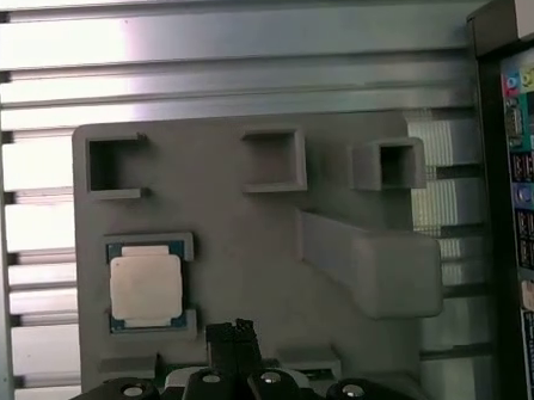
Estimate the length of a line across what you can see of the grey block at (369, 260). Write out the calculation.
Actual size ≈ 2.9 cm
Edges: (361, 310), (375, 231)
Size in the image = √((375 − 361)² + (310 − 231)²) = 80 px
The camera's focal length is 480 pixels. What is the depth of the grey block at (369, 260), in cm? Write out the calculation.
Depth = focal length × actual size ÷ size in the image = 480 × 2.9 ÷ 80 = 17.4 cm
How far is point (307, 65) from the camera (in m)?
0.316
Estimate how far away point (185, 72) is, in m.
0.315
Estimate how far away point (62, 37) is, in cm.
31.3
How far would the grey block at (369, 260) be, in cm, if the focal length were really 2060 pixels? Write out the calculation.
Depth = focal length × actual size ÷ size in the image = 2060 × 2.9 ÷ 80 = 74.7 cm
